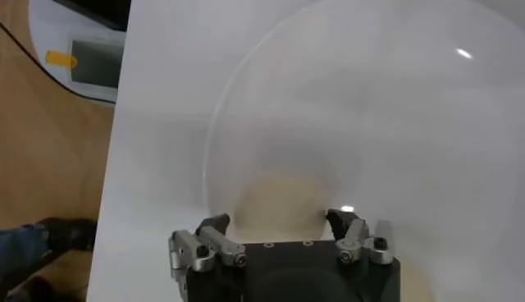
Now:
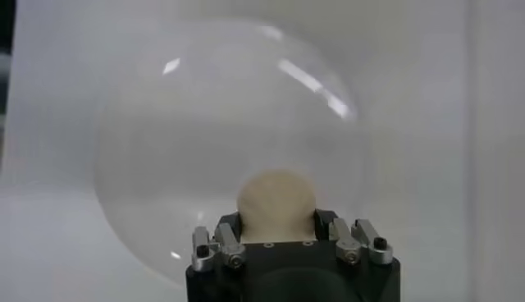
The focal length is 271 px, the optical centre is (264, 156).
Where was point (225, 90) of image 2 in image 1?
[383, 82]
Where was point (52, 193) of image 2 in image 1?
[156, 193]
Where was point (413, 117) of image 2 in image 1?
out of view
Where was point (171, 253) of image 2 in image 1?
hidden
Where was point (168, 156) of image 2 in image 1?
[296, 164]
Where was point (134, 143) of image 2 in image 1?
[255, 143]
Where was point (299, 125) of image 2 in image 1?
[482, 139]
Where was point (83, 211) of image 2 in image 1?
[188, 220]
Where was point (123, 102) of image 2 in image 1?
[248, 88]
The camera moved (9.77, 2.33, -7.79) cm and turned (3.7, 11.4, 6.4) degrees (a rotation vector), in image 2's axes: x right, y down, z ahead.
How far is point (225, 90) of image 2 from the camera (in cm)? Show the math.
Match in image 1: (383, 82)
Lens distortion: small
Corrected for the turn = (383, 82) rotated by (-3.7, -11.4, -6.4) degrees = (315, 95)
Shift in x = 315 − 225 = 90 px
Pixels from centre = 315 − 264 = 51 px
Depth = (focal length × move right − pixels from centre × move ahead) / shift = (271 × 9.77 − 51 × (-7.79)) / 90 = (2647.67 − (-397.29)) / 90 = 3044.96 / 90 = 33.8 cm
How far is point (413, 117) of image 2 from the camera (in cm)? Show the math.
Match in image 1: out of view, so can't triangulate
Depth by eye ≈ 38.3 cm
